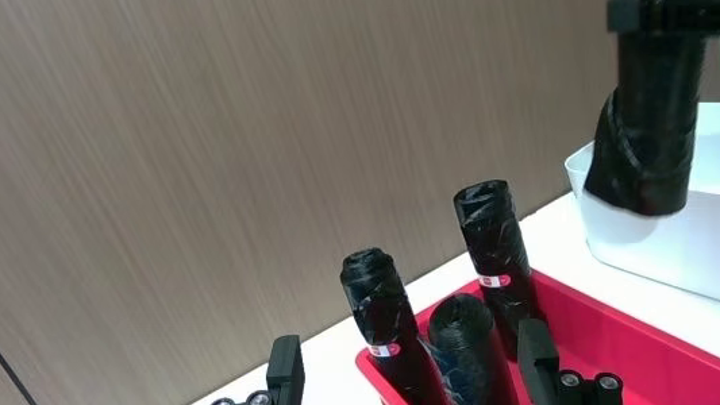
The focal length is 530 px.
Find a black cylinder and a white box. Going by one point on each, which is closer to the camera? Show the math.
Black cylinder: pixel (468, 382), depth ≈ 28.7 cm
White box: pixel (684, 239), depth ≈ 46.4 cm
Depths: 28.7 < 46.4
Closer: black cylinder
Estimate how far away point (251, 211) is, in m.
0.55
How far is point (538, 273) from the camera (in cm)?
47.3
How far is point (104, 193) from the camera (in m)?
0.49
